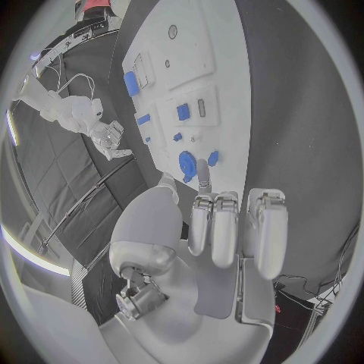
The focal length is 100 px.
For my depth test, please say which of the point at (218, 113) and the point at (216, 147) is the farther object.
the point at (216, 147)
Say the depth of the point at (141, 84). Give it in metres.
about 0.206 m
Camera-to-point at (239, 78) range in metres?
about 0.095 m
Less than 0.2 m between the lens and the point at (193, 73)?
yes
Which one is more in the foreground, the point at (196, 186) or the point at (131, 193)?
the point at (196, 186)
